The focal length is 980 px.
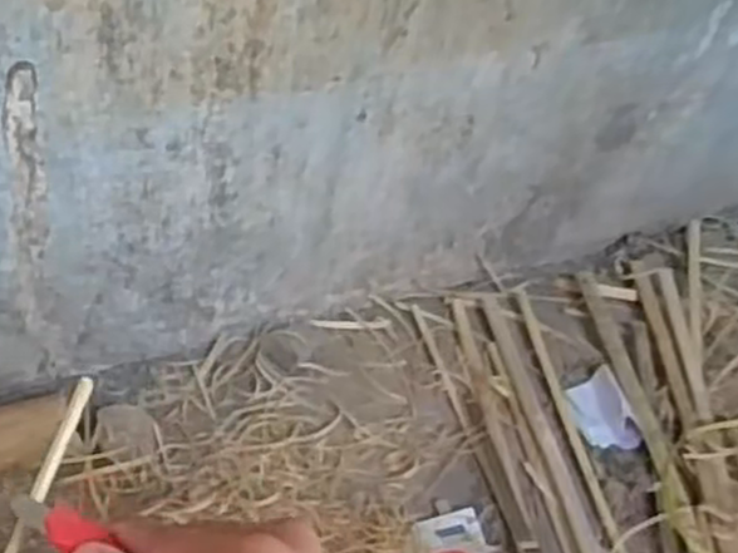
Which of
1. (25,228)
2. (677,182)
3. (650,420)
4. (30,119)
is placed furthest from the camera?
(677,182)

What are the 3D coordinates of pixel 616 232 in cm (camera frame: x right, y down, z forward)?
(28.6, -5.1, 118.4)

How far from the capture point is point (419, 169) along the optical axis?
955 mm

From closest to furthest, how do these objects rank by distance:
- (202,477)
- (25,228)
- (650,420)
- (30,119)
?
(30,119)
(25,228)
(202,477)
(650,420)

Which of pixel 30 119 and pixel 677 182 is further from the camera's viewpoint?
pixel 677 182

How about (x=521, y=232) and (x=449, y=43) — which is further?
(x=521, y=232)

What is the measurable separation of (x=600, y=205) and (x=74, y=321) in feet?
1.950

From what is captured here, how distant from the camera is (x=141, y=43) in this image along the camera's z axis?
708 mm

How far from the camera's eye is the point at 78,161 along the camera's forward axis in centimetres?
76.3

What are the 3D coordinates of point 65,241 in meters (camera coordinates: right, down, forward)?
(-0.262, -0.031, 0.821)

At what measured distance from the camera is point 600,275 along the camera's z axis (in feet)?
3.863

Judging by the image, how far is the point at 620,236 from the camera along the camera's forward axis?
1.194 meters

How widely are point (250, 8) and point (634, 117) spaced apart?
469 millimetres

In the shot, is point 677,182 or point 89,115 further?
point 677,182

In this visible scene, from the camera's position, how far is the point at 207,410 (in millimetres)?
962

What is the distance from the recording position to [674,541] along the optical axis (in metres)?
0.930

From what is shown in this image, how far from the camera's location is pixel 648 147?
1.087 metres

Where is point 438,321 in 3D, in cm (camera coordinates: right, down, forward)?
(7.5, 5.0, 109.2)

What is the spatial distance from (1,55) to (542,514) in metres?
0.631

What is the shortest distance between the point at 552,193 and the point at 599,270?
0.154 m

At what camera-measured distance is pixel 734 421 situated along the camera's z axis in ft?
3.342

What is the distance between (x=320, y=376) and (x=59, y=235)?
33.1cm

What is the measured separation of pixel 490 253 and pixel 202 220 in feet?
1.221
